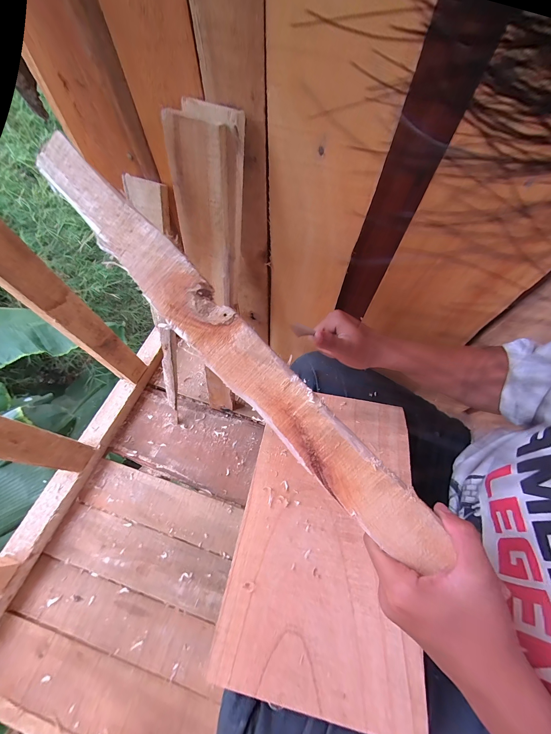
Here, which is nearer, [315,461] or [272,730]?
[315,461]

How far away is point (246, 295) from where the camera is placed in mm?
491

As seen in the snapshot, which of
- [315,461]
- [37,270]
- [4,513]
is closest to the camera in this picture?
[315,461]

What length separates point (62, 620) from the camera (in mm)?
453

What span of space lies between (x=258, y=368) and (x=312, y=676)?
302 mm

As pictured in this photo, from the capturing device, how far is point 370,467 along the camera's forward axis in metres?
0.216

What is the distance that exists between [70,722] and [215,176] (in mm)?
779

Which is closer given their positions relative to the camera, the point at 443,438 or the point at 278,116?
the point at 278,116

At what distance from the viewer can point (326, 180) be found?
0.287 m

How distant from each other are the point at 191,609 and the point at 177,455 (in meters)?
0.270

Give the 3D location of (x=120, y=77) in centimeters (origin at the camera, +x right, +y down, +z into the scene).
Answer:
(-15.3, -28.6, 26.2)

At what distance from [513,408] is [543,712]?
0.873 feet

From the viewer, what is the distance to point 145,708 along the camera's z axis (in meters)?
0.412

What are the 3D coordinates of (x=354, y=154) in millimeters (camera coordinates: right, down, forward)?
(76, -205, 256)

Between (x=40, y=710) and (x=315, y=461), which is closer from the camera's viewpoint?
(x=315, y=461)

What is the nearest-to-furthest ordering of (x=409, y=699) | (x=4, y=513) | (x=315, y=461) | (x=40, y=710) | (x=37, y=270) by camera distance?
(x=315, y=461), (x=409, y=699), (x=37, y=270), (x=40, y=710), (x=4, y=513)

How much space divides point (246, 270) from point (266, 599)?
0.439m

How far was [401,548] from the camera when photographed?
0.707 feet

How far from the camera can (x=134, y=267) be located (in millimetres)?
225

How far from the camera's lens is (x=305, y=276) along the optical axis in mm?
413

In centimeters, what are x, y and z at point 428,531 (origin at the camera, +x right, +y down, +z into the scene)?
(12.3, 13.2, 21.3)

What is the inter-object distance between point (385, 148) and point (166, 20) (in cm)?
21.4

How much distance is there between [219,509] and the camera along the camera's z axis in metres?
0.535
